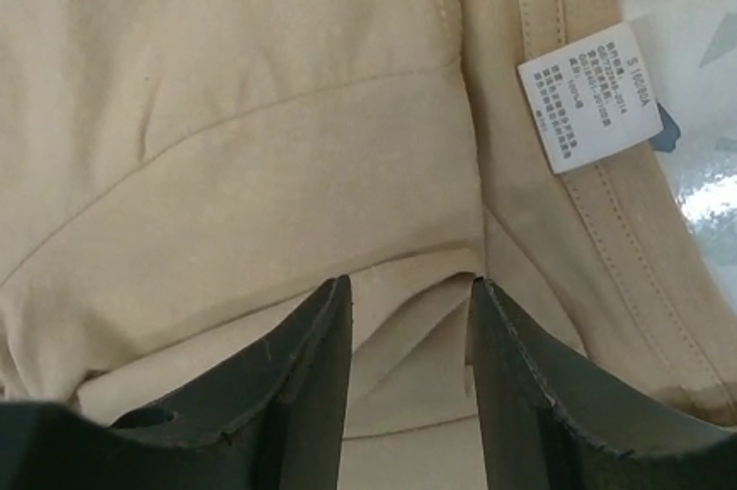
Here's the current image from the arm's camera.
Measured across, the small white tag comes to 3.0 cm.
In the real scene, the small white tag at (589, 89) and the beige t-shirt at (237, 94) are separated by 9.8 cm, point to point.
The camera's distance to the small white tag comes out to 17.1 cm.
